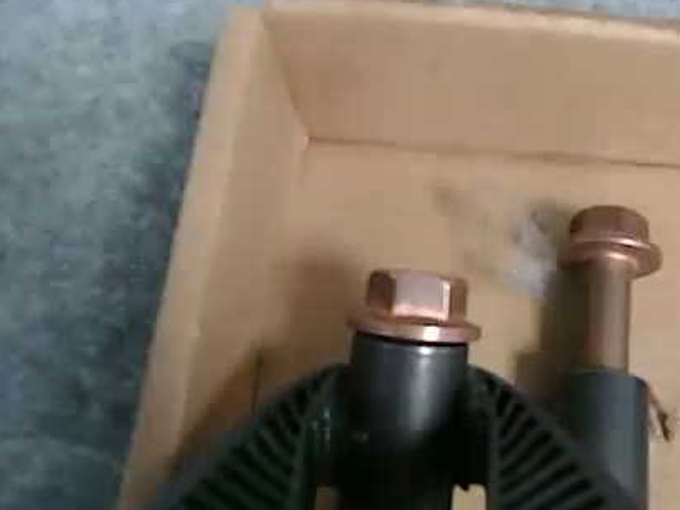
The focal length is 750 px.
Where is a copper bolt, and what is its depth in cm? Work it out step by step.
Pixel: (410, 305)
Endpoints: (412, 341), (422, 271)
Apparent size = √((422 - 412)² + (341 - 271)²) = 71 px
Physical size ≈ 1.1 cm
Depth = focal length · physical size / apparent size = 750 · 1.1 / 71 = 11.6 cm
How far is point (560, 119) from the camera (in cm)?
16.0
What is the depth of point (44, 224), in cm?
16.0
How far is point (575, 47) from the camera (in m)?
0.140
